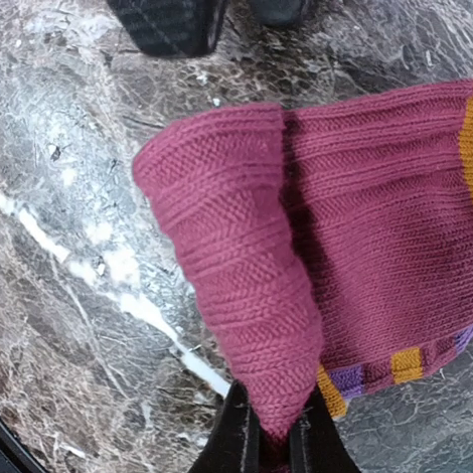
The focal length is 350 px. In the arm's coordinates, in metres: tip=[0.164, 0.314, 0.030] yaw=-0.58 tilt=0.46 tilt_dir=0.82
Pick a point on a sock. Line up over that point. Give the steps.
Sock: pixel (389, 222)
Spot straight below the gripper: (267, 330)
Offset right in the image ≈ 0.031 m
Offset up in the image ≈ 0.035 m
Image right, in the arm's axes = (cos(yaw), sin(yaw)) = (cos(-0.58), sin(-0.58)) = (0.836, -0.548)
Image up, in the arm's axes = (-sin(yaw), cos(yaw)) = (0.548, 0.836)
Move = offset right · image right + offset up · image up = 0.031 · (0.836, -0.548) + 0.035 · (0.548, 0.836) = (0.045, 0.012) m
Goal = tip + move = (0.164, 0.314) + (0.045, 0.012) = (0.209, 0.326) m
Distance to move = √(0.045² + 0.012²) = 0.047 m
Lined up before moving (within 0.02 m)? 0.047 ≥ 0.02, so no
